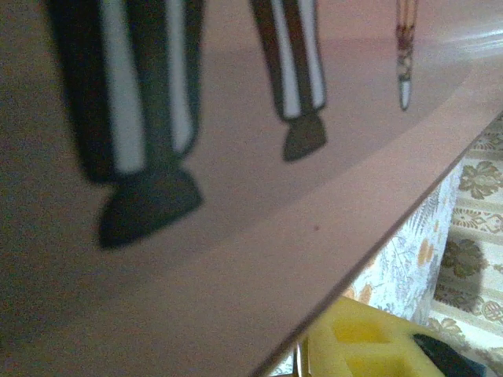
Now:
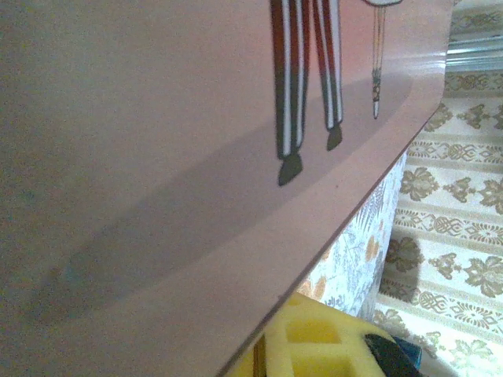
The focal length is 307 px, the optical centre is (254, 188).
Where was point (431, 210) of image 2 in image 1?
[496, 210]
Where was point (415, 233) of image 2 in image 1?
[477, 235]
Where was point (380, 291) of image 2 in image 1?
[434, 298]
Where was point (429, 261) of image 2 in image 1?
[494, 267]
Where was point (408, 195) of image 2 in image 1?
[468, 192]
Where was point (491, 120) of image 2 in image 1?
out of view
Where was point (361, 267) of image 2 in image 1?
[413, 273]
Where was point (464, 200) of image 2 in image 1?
out of view
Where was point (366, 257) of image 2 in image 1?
[419, 262]
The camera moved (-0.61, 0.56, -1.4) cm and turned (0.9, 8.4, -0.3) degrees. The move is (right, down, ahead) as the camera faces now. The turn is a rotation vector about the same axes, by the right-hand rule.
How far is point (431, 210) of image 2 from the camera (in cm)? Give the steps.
Same point in image 1: (496, 210)
Lens distortion: small
Corrected for the turn = (496, 210) rotated by (-0.9, -8.4, 0.3) degrees = (430, 214)
Parallax in y = 214 - 210 = 4 px, too small to triangulate
Depth by eye: about 57.8 cm
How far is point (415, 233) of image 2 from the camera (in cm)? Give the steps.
Same point in image 1: (477, 235)
Lens distortion: small
Corrected for the turn = (477, 235) rotated by (-0.9, -8.4, 0.3) degrees = (415, 237)
Parallax in y = 237 - 233 = 4 px, too small to triangulate
Depth by eye: about 58.6 cm
